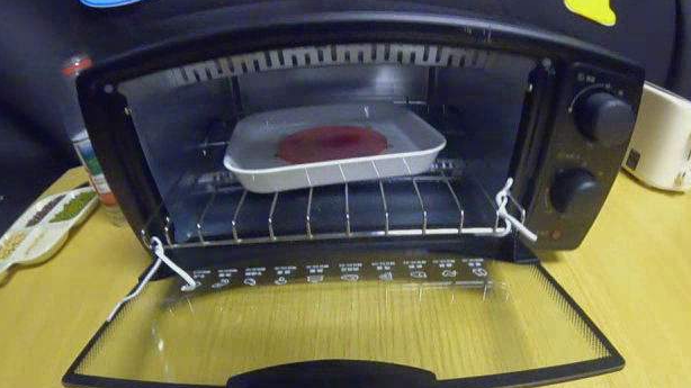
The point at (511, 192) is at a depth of 23.1 cm.
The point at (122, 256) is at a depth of 29.7 cm.
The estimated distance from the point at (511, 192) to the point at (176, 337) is 24.9 cm.
